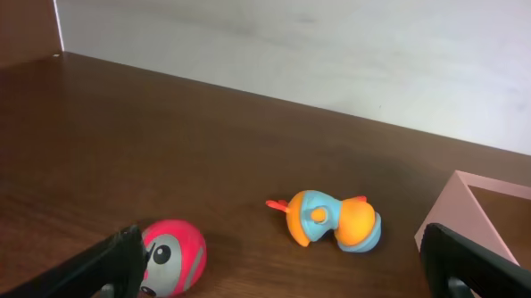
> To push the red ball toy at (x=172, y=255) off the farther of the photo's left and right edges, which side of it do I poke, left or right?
Left.
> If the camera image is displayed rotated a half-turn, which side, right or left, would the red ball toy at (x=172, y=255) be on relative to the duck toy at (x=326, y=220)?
Right.
